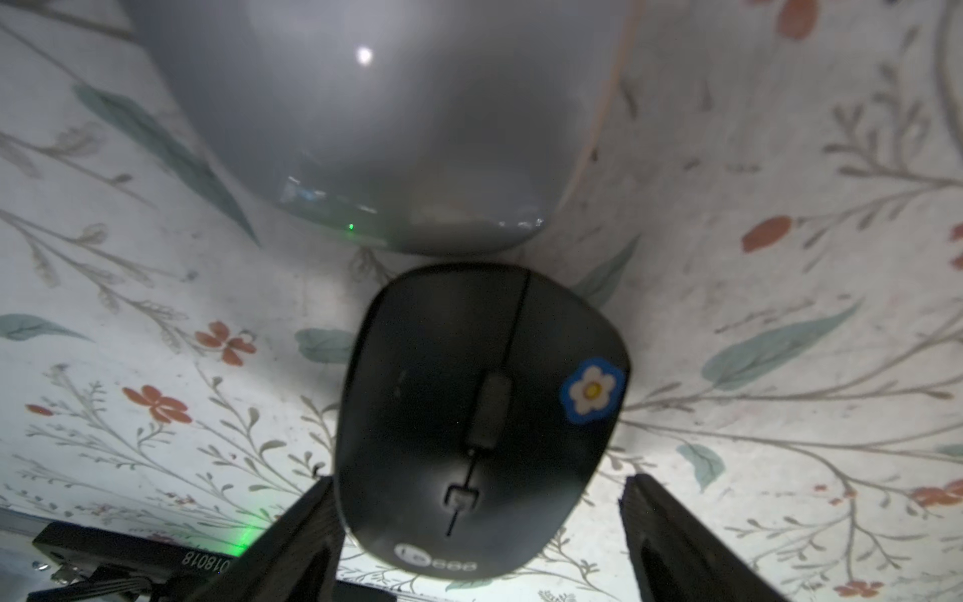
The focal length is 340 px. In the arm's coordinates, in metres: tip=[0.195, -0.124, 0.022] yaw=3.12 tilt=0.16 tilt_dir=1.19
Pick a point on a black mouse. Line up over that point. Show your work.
Black mouse: at (453, 481)
Where the gripper would land: (480, 492)
Offset right in the picture ≈ -0.006 m
Offset up in the picture ≈ 0.027 m
Picture right, in the arm's axes = (cos(yaw), sin(yaw)) = (cos(3.12), sin(3.12)) = (-1.000, 0.022)
Picture up, in the arm's axes = (-sin(yaw), cos(yaw)) = (-0.022, -1.000)
Move = offset right × picture right + offset up × picture up = -0.006 × (-1.000, 0.022) + 0.027 × (-0.022, -1.000) = (0.005, -0.027) m
New position = tip + move = (0.195, -0.124) + (0.005, -0.027) = (0.200, -0.151) m
Distance to move = √(0.005² + (-0.027)²) = 0.027 m
Lined up before the move (within 0.02 m)? 0.027 ≥ 0.02, so no
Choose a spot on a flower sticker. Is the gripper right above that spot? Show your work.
Flower sticker: at (590, 394)
Where the gripper would land: (480, 492)
Offset right in the picture ≈ 0.022 m
Offset up in the picture ≈ 0.041 m
Picture right, in the arm's axes = (cos(yaw), sin(yaw)) = (cos(3.12), sin(3.12)) = (-1.000, 0.022)
Picture up, in the arm's axes = (-sin(yaw), cos(yaw)) = (-0.022, -1.000)
Move = offset right × picture right + offset up × picture up = 0.022 × (-1.000, 0.022) + 0.041 × (-0.022, -1.000) = (-0.023, -0.041) m
New position = tip + move = (0.195, -0.124) + (-0.023, -0.041) = (0.172, -0.165) m
Distance to move = √((-0.023)² + (-0.041)²) = 0.047 m
Lined up (within 0.02 m)? 0.047 ≥ 0.02, so no
